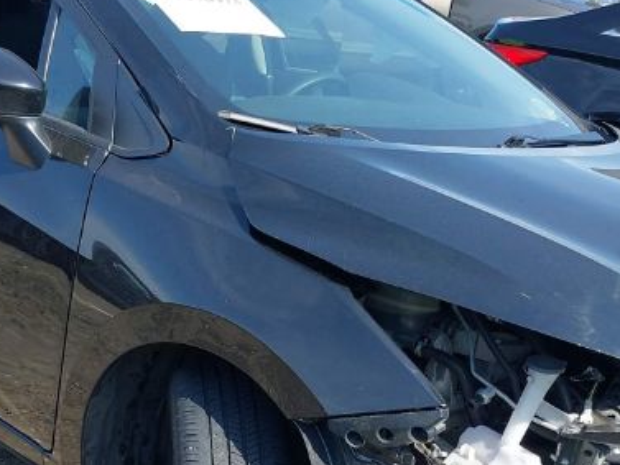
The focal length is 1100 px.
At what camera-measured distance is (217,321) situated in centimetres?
210

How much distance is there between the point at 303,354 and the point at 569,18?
4033 mm

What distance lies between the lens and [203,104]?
2.39m

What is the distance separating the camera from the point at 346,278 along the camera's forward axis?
2.08 meters

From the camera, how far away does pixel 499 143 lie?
271 centimetres

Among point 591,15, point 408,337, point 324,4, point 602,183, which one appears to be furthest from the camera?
point 591,15

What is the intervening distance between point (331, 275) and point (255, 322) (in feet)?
0.55

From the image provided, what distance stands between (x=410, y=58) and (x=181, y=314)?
128cm

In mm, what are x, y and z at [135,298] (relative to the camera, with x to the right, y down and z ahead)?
(-361, 136, 2257)

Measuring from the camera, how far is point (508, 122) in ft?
9.68

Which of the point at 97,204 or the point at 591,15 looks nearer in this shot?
the point at 97,204

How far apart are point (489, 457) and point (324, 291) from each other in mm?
426

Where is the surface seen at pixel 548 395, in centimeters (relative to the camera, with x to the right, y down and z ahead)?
(45, 31, 210)

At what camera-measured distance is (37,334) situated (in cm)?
252

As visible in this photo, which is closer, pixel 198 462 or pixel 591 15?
pixel 198 462

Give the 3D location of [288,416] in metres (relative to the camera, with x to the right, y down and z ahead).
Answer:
(-0.04, 0.34, 2.02)

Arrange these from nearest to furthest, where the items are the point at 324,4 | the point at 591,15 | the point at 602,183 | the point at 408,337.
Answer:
the point at 408,337 < the point at 602,183 < the point at 324,4 < the point at 591,15

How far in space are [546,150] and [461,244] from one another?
79 centimetres

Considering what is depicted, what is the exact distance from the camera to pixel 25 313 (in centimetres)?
254

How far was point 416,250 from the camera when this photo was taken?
2.05 m

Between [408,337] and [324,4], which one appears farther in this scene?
[324,4]

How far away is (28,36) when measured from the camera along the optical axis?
2.91m

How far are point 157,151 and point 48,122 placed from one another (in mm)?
350
